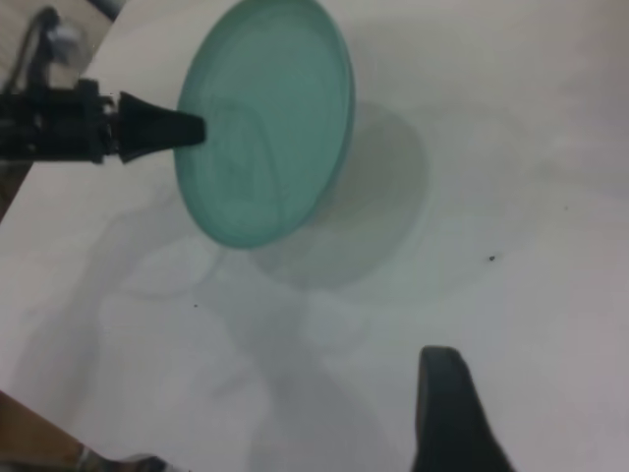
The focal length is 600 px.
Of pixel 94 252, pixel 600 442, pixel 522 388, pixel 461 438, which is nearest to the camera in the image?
pixel 461 438

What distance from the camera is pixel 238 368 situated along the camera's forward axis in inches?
21.58

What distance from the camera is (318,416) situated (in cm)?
48.5

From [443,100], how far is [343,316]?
0.226m

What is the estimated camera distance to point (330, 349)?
507 millimetres

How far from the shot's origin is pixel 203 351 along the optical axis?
579 mm

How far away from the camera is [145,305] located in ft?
2.132

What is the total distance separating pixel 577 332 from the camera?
0.413 m

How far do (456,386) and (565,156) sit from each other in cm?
42.3

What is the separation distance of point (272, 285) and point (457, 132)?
0.222 m

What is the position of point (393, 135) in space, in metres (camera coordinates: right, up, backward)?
(0.082, 0.102, -0.579)

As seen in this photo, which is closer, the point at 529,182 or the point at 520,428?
the point at 520,428

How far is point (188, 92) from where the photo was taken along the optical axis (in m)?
0.563

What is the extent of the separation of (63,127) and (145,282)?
9.63 inches

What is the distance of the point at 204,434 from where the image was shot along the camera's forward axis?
534 mm

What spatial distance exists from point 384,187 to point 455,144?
0.073 metres

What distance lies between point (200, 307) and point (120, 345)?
10.8 centimetres

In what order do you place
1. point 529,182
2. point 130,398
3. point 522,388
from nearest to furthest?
1. point 522,388
2. point 529,182
3. point 130,398

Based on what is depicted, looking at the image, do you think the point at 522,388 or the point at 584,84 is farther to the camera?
the point at 584,84

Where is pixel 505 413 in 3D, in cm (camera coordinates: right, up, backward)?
(13.5, -11.8, -41.3)

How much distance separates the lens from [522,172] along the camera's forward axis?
1.611 feet

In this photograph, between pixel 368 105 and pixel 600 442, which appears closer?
pixel 600 442

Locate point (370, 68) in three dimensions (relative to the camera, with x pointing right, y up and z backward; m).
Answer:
(0.064, 0.183, -0.636)
